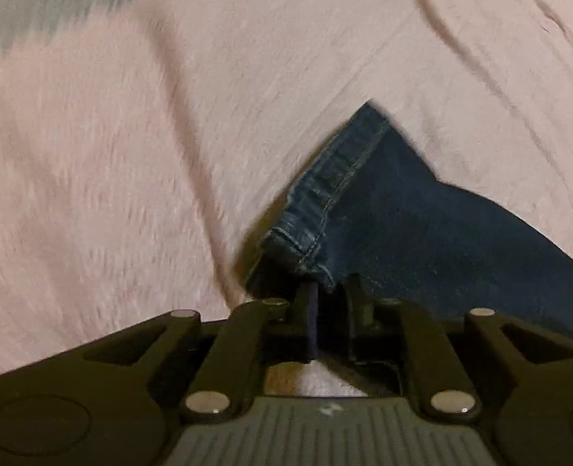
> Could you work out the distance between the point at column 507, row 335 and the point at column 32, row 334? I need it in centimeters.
13.9 cm.
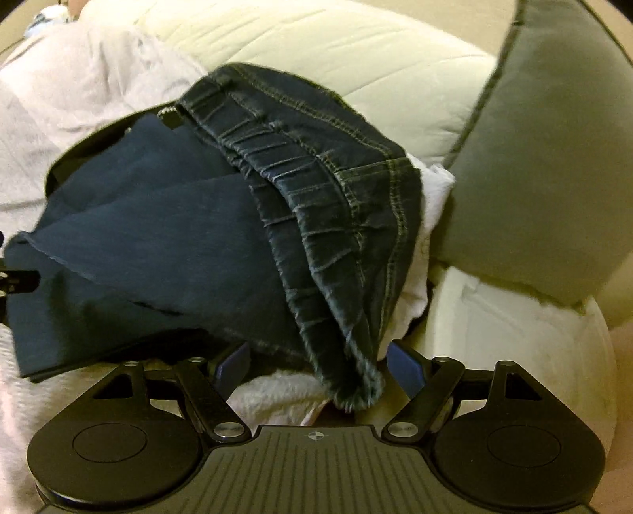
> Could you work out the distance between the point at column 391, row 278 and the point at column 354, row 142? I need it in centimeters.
12.1 cm.
